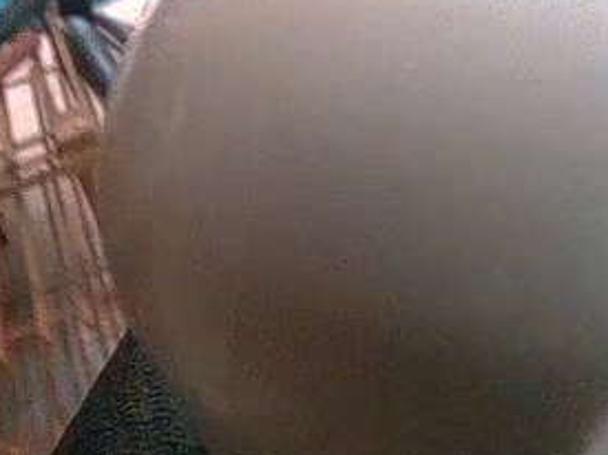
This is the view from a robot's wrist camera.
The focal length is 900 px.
How far back from the lens is the surface at x=261, y=54? Use a full sentence.

The surface at x=261, y=54 has a depth from the camera of 0.057 m.

how far past the surface at x=124, y=438 is the surface at x=34, y=45, depth-wise
Use a full sentence.

The surface at x=34, y=45 is farther from the camera than the surface at x=124, y=438 by 0.769 m.

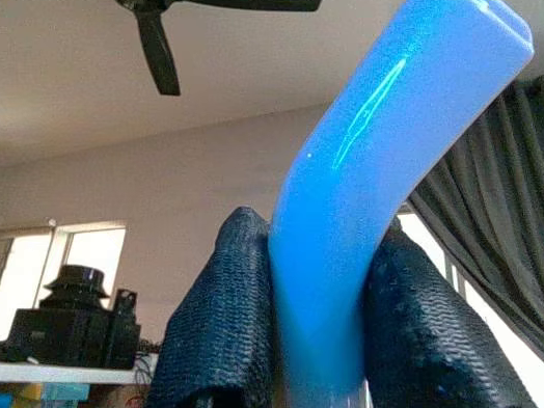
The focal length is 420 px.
How far back from the lens is the surface at x=287, y=190? Use a full sentence.

The surface at x=287, y=190 has a depth from the camera of 0.079 m.

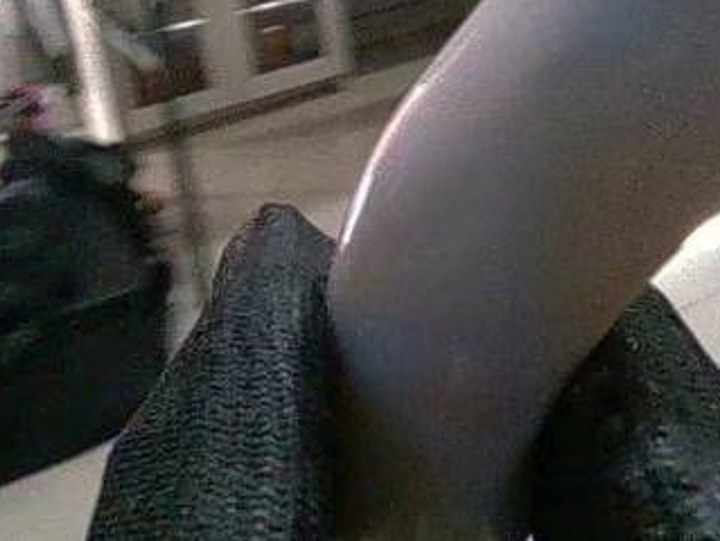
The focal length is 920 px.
How far back from the lens is the surface at x=610, y=260? Use a full sentence.

The surface at x=610, y=260 has a depth from the camera of 0.063 m.

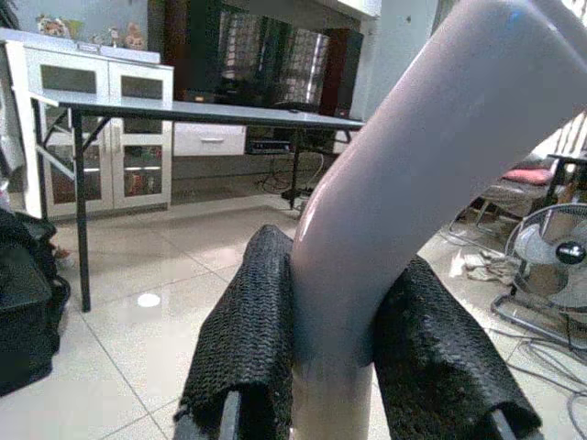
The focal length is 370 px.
How far back from the lens is the surface at x=398, y=134? Use a full sentence.

The surface at x=398, y=134 has a depth from the camera of 0.063 m.

